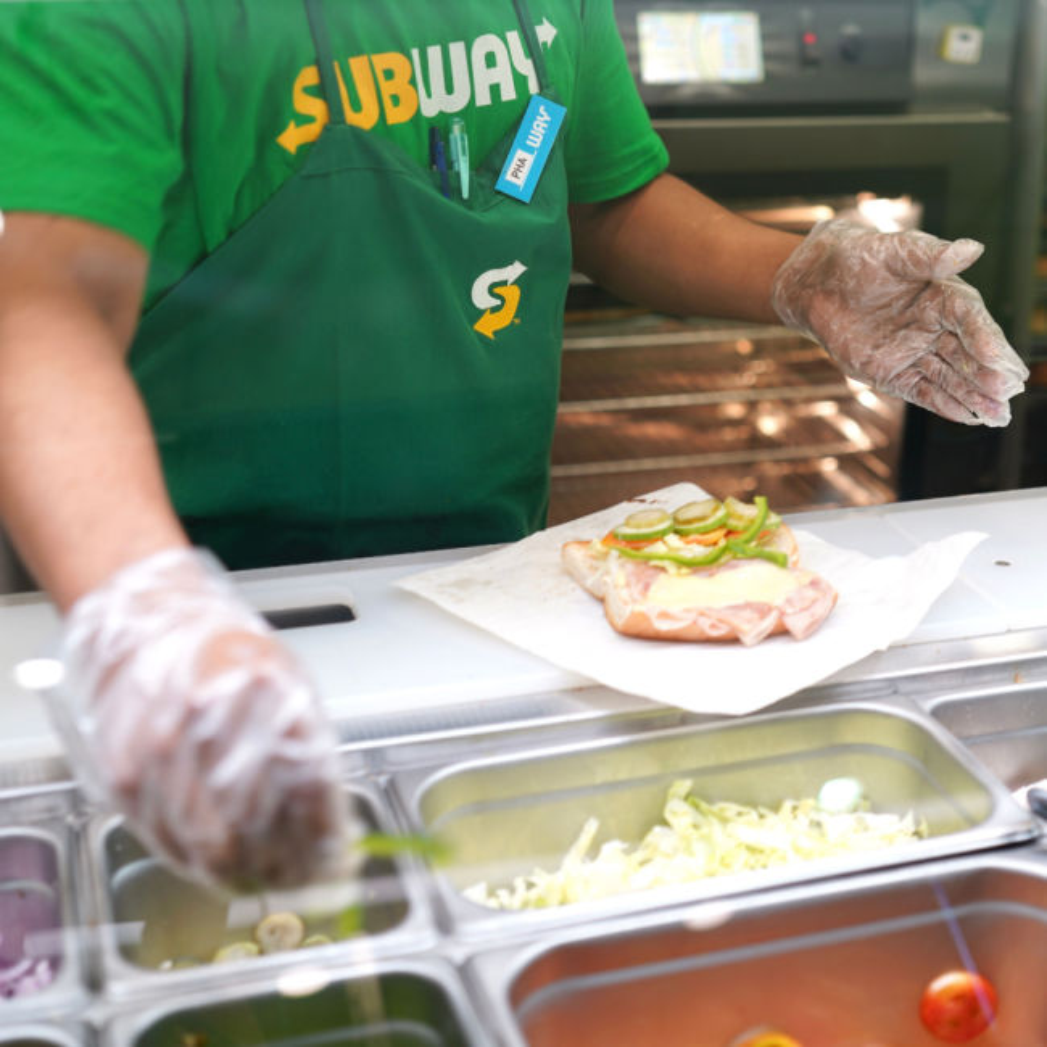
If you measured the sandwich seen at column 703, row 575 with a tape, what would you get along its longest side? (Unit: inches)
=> around 6.4 inches
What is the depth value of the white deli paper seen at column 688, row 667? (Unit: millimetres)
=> around 1160 millimetres
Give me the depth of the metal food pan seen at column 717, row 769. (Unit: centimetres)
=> around 115.6 centimetres
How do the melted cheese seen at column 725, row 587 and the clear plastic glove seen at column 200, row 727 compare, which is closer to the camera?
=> the clear plastic glove
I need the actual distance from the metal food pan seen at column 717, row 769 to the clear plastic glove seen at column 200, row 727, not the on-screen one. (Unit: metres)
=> around 0.427 metres
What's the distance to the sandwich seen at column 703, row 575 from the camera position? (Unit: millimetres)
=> around 1214 millimetres
